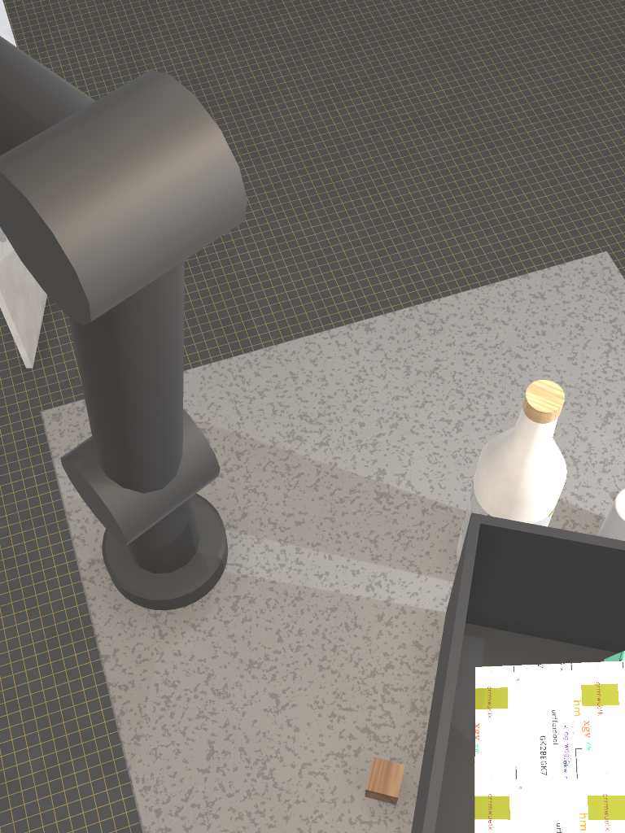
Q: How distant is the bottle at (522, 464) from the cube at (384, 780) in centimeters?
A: Approx. 30.7 centimetres
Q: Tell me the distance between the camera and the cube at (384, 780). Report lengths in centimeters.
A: Approx. 94.5 centimetres
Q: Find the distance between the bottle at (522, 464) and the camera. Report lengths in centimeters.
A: Approx. 88.5 centimetres
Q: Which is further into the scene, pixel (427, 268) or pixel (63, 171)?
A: Pixel (427, 268)
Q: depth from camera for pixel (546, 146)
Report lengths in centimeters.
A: Approx. 258.4 centimetres
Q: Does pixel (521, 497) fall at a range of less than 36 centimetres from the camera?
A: No
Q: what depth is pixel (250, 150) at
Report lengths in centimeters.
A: Approx. 258.8 centimetres
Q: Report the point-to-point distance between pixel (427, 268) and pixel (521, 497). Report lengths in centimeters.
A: Approx. 154.3 centimetres
